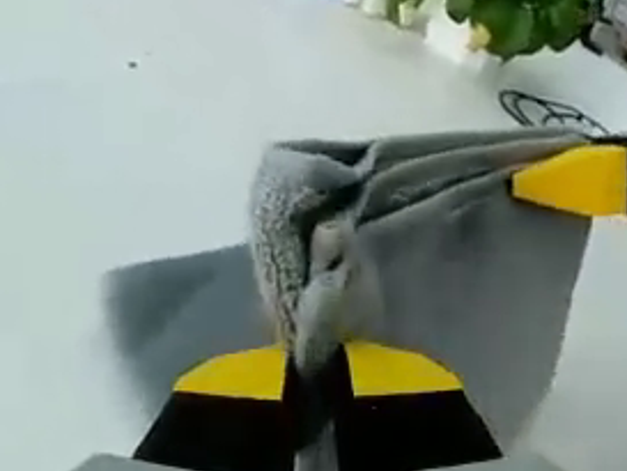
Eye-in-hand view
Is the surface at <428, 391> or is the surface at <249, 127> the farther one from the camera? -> the surface at <249, 127>
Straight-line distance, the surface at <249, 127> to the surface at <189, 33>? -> approx. 19.7 centimeters
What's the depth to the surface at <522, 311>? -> approx. 18.6 centimeters
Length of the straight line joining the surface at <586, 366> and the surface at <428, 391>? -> approx. 30.2 centimeters
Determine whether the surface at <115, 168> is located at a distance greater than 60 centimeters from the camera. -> no
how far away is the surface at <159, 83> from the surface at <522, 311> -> approx. 37.1 centimeters
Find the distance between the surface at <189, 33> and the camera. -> approx. 52.4 centimeters
